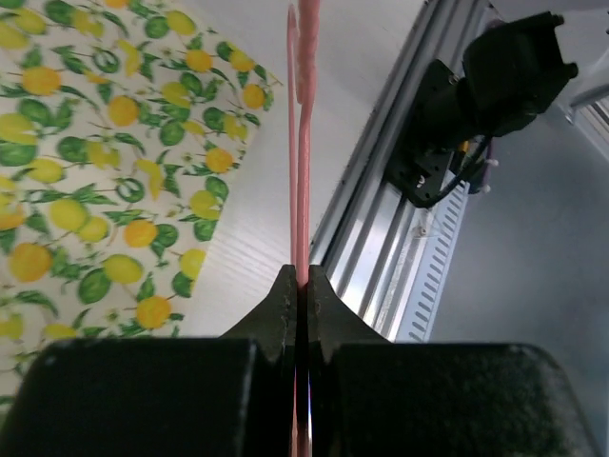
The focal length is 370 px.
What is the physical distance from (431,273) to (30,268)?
1.114ft

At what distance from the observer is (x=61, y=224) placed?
23.3 cm

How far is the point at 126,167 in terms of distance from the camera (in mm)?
259

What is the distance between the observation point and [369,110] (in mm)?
402

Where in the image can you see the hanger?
(304, 190)

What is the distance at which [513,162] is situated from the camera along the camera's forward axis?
0.51 m

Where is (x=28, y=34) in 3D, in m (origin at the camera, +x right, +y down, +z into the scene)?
(-0.183, -0.125, 0.247)

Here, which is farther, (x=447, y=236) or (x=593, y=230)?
(x=593, y=230)

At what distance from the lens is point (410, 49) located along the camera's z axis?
1.485 ft

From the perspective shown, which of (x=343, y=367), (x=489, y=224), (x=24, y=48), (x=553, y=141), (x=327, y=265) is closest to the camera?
(x=343, y=367)

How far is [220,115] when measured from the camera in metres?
0.31

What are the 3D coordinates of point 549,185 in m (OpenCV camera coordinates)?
(0.364, -0.058, 0.546)

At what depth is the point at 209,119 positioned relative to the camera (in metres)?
0.30

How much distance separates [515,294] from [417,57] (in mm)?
315

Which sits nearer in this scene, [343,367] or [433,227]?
[343,367]

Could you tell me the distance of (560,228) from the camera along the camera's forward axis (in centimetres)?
53.8

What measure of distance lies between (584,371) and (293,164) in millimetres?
489

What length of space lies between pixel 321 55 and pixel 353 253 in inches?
8.10
